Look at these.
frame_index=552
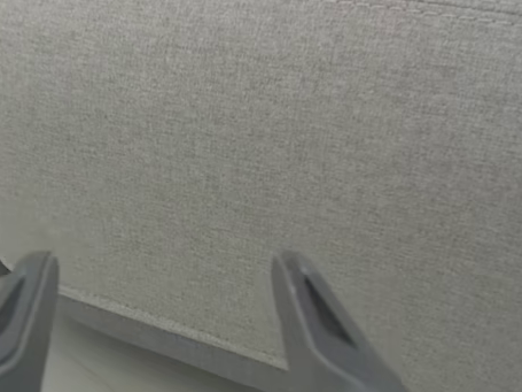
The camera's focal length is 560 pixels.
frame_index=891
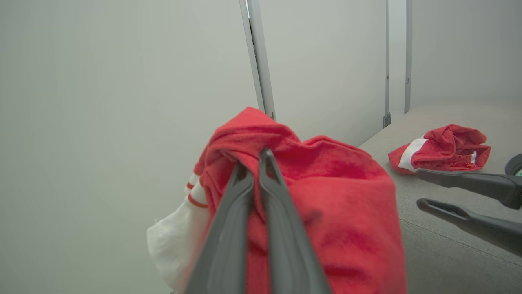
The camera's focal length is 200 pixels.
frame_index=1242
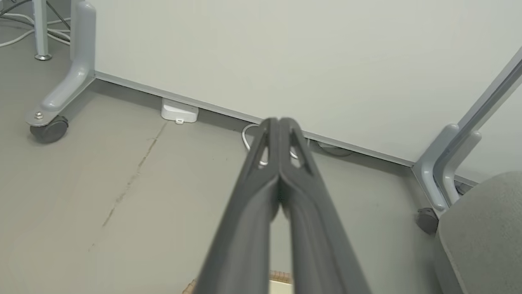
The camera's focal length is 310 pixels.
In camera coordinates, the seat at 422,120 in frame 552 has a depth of 24.4 centimeters.
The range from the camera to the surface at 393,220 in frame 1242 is 82.3 centimeters.
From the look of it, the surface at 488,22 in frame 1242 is 61.6 centimeters from the camera.
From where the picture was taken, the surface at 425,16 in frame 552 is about 24.1 centimeters away.
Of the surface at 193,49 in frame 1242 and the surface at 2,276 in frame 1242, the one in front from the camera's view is the surface at 2,276 in frame 1242.
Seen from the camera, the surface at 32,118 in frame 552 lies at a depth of 30.8 centimeters.
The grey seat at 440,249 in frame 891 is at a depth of 33.4 centimeters.
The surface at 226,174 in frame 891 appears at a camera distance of 10.3 centimeters.
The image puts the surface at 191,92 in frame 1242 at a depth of 79.5 centimeters.
